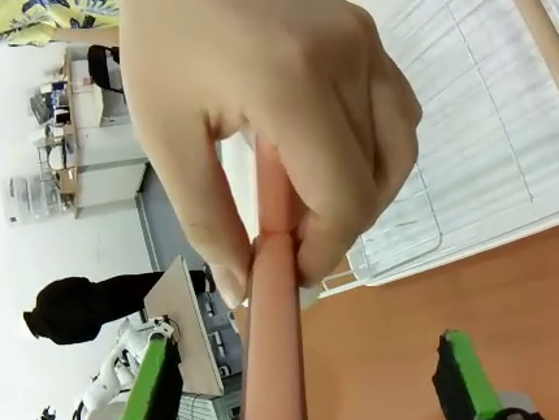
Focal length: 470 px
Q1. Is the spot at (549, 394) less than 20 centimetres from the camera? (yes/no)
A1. no

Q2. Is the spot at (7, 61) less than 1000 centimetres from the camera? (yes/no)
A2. yes

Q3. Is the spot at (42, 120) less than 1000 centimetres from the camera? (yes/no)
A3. yes

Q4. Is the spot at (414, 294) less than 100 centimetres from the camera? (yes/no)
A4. yes

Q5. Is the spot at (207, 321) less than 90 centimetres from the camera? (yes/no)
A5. no

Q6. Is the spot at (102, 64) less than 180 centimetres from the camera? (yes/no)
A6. no

